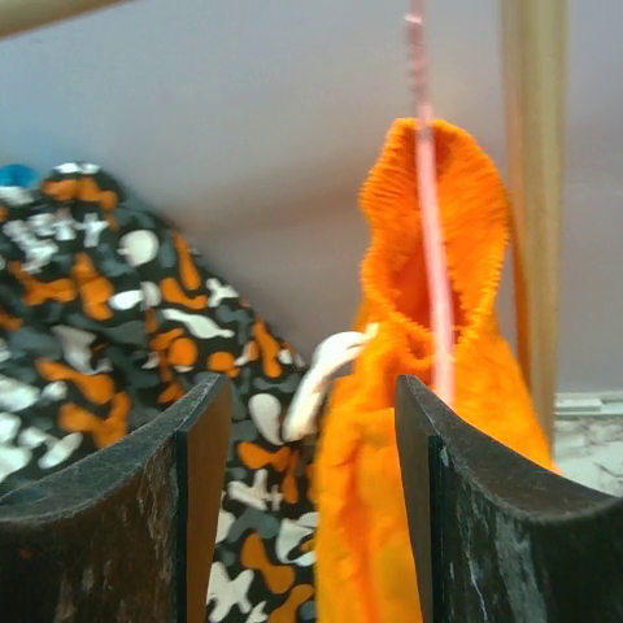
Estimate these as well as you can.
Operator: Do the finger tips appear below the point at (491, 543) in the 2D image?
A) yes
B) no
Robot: B) no
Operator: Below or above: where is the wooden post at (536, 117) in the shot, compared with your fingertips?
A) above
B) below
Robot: A) above
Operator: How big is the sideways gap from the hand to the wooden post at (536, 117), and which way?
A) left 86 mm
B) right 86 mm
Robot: B) right 86 mm
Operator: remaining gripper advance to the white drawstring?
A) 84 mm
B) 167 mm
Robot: A) 84 mm
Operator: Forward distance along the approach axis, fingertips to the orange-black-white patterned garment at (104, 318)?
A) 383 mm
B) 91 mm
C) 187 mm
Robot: C) 187 mm
